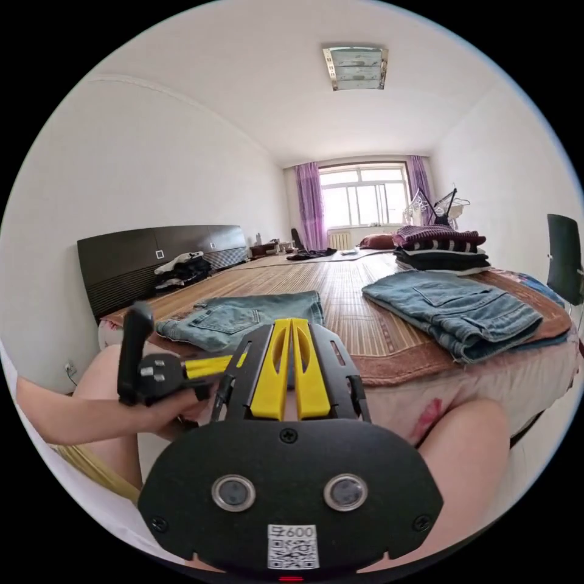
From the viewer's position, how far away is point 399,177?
3.839m

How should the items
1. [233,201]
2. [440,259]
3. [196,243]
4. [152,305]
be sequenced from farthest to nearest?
[233,201] → [196,243] → [152,305] → [440,259]

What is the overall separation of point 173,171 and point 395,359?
270.0 cm

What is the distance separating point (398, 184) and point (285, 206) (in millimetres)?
3602

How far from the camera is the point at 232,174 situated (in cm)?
259.0

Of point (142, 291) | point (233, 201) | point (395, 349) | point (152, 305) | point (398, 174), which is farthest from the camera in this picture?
point (398, 174)

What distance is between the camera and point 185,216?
71.51 inches

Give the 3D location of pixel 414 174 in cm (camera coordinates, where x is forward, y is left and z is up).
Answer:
(337.4, -348.2, 349.8)

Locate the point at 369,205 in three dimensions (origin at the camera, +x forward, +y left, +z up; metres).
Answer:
(4.520, -2.368, 2.834)

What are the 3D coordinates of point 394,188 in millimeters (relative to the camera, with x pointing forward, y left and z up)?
(4038, -3094, 3296)

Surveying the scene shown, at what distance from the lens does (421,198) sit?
8.615 feet

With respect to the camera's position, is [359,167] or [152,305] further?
[359,167]

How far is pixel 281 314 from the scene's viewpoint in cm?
53.6

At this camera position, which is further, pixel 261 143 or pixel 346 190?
pixel 346 190

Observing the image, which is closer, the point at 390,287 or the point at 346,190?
the point at 390,287

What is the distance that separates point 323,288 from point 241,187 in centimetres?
317.2

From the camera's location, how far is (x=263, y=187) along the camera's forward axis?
3657 mm

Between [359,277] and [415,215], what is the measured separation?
390.3 centimetres

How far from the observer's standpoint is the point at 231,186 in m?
2.613

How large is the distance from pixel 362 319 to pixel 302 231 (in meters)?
5.137

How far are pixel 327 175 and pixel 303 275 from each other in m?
5.184

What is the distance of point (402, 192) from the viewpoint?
157.01 inches

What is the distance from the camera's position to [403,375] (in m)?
0.233
